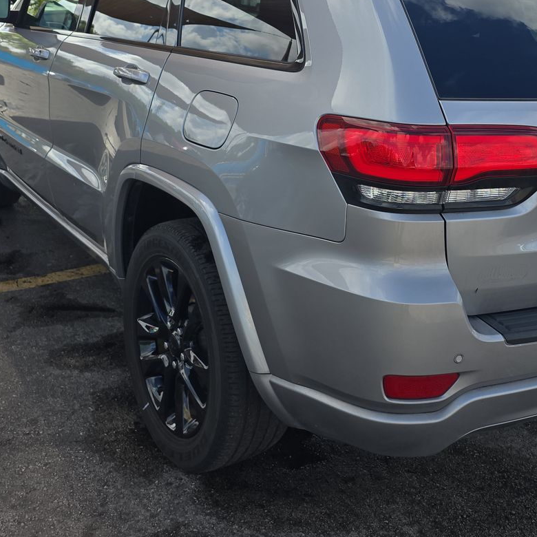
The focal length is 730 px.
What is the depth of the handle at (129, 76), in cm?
231.8
